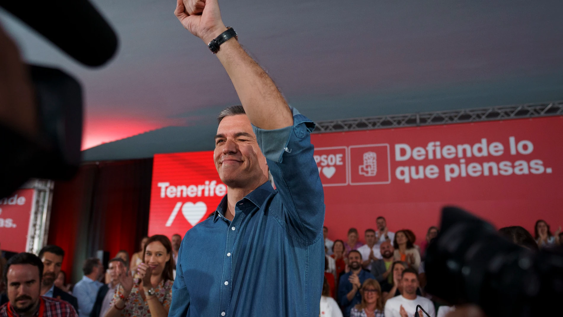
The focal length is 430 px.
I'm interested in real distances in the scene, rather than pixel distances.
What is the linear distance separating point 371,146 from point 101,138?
20.1ft

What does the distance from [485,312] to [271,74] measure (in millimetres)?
763

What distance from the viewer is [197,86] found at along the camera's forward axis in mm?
7086

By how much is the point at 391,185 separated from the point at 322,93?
6.26 ft

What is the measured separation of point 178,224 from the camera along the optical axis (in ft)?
27.4

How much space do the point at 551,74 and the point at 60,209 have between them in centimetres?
1134

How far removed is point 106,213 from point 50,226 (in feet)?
5.35

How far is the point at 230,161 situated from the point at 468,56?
5492mm

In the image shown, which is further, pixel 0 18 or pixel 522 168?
pixel 522 168

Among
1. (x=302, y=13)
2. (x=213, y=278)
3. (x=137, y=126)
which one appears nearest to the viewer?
(x=213, y=278)

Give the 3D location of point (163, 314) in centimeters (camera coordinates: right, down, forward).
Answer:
(-60, 79, 217)

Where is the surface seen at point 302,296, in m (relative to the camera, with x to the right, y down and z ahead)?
(0.06, 0.37, 1.16)

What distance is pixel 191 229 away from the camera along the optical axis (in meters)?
1.45

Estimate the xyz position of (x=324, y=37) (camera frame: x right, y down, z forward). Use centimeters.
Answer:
(55, -158, 559)

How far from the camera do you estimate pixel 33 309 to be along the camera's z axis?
2830 millimetres

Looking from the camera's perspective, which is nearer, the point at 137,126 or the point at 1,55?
the point at 1,55

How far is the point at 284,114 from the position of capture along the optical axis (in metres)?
0.88

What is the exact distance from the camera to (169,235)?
27.6ft

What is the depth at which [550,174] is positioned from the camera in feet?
19.5

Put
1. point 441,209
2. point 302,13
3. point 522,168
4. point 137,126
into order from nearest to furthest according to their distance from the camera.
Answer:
1. point 441,209
2. point 302,13
3. point 522,168
4. point 137,126

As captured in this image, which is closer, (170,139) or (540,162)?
(540,162)

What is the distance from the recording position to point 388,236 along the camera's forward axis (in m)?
6.27

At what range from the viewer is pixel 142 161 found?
35.9 ft
